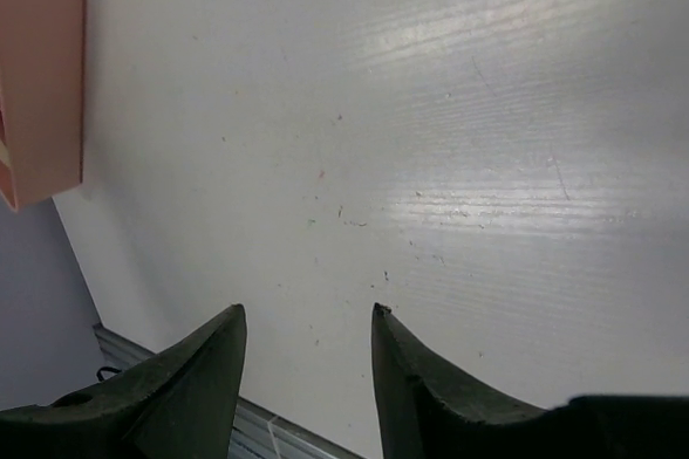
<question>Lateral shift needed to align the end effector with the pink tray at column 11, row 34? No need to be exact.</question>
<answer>Left by 28 centimeters.</answer>
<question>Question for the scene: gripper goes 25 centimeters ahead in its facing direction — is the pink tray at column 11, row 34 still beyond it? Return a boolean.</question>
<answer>True</answer>
